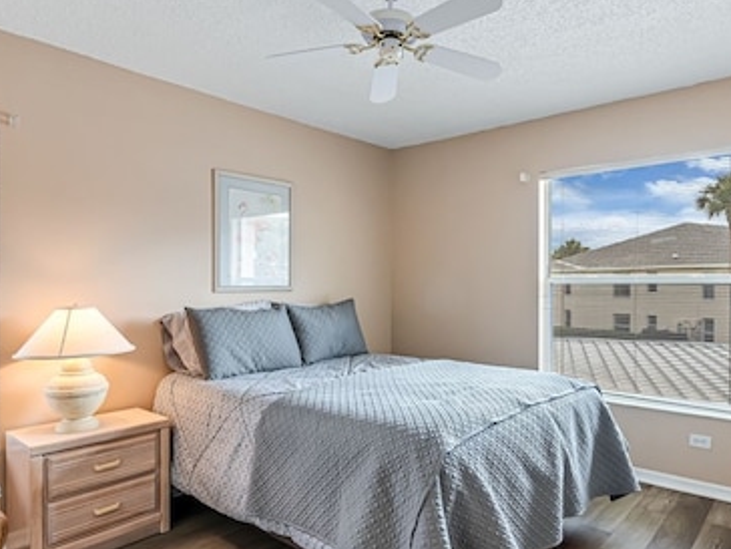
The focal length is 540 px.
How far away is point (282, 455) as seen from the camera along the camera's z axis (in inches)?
96.1

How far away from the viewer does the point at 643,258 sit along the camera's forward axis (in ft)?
11.7

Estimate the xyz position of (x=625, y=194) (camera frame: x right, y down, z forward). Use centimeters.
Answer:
(177, -54, 365)

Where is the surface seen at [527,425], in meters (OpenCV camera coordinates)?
(0.70, 0.65, 2.31)

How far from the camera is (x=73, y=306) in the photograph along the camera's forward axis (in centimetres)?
297

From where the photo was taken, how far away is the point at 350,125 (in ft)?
14.0

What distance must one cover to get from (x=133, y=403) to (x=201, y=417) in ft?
2.01

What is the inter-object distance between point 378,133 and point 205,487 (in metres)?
2.96

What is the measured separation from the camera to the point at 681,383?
3.42 m

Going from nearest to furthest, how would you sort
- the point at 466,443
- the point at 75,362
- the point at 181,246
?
the point at 466,443
the point at 75,362
the point at 181,246

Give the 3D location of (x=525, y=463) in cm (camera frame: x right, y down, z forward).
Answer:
(66, 78, 221)

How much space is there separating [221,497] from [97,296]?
4.33ft

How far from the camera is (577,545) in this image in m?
2.65

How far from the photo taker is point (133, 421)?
289 cm

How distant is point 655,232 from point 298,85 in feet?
8.20

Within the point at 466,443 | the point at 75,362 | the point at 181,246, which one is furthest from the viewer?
the point at 181,246

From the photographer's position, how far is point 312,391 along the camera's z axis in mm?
2665

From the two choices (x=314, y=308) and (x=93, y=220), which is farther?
(x=314, y=308)

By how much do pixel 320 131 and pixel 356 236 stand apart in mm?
902

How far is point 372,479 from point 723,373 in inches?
98.7

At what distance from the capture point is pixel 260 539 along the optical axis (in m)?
2.81

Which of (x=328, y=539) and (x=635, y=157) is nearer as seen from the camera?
(x=328, y=539)

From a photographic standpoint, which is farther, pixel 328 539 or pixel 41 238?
pixel 41 238
